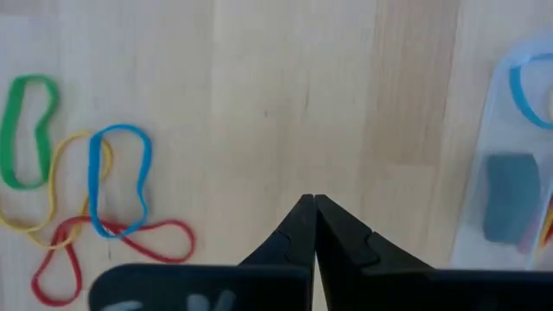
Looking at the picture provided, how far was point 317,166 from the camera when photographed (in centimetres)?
17.0

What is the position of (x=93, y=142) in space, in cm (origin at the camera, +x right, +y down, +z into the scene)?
(-11.5, -1.0, 17.2)

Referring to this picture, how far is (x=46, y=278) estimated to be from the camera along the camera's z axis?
0.611 ft

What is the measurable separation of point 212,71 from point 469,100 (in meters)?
0.151

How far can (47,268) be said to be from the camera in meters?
0.185

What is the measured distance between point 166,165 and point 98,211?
5.5cm

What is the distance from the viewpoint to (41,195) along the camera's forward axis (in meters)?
0.179

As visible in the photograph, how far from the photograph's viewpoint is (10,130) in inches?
6.82

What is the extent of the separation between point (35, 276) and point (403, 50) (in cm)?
27.6

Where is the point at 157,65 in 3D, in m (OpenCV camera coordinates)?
(-0.072, -0.055, 0.165)

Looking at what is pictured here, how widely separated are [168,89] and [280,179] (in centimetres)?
8.6

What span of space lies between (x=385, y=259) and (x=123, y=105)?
0.169m

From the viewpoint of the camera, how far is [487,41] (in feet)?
0.517

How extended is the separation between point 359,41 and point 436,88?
5.3 cm

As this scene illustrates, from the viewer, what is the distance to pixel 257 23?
0.160 meters

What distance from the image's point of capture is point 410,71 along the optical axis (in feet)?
0.528

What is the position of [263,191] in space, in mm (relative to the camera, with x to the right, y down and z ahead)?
(-9, 20, 173)

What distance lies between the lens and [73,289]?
187mm
